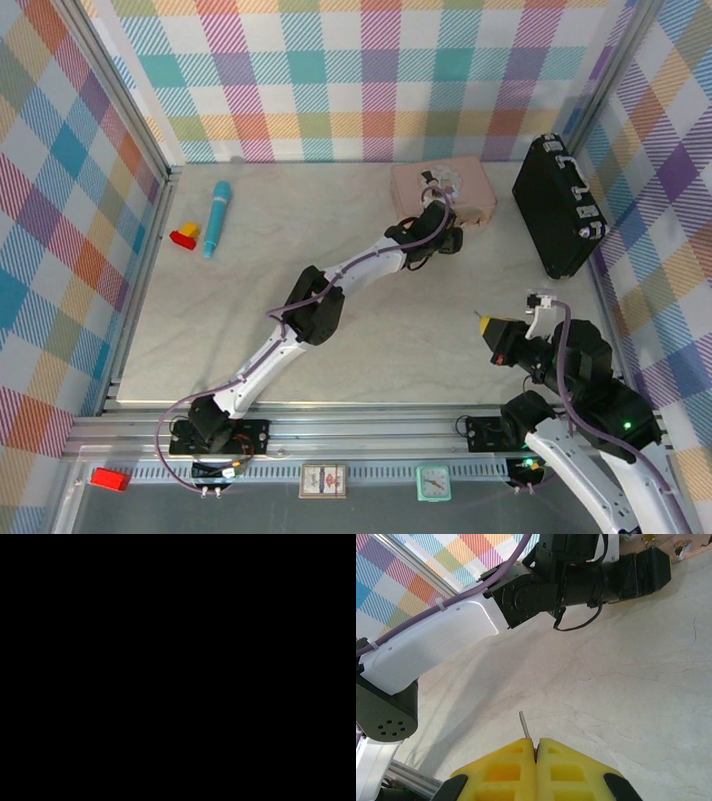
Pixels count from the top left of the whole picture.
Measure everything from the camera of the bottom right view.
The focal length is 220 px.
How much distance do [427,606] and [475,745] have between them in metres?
0.704

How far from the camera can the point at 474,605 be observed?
0.806ft

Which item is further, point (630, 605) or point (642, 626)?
point (630, 605)

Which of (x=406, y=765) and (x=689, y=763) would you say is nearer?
(x=689, y=763)

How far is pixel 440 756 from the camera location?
0.515 metres

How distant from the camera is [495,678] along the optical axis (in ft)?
1.739

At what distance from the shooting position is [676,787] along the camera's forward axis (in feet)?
0.815

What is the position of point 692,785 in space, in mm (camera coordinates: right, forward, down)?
(179, 242, 131)

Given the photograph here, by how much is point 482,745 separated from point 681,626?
0.417 metres

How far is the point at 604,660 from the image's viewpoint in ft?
1.246

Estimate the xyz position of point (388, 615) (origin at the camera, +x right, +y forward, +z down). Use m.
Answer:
(-0.527, 0.798, -0.193)

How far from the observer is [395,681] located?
263mm

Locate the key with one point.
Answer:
(524, 726)

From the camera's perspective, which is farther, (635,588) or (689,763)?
(635,588)

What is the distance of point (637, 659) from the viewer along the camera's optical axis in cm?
34.5

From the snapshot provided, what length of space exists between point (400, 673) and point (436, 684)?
1.481 feet

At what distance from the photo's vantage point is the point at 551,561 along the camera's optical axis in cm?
24.9

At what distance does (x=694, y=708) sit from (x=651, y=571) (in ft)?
0.640
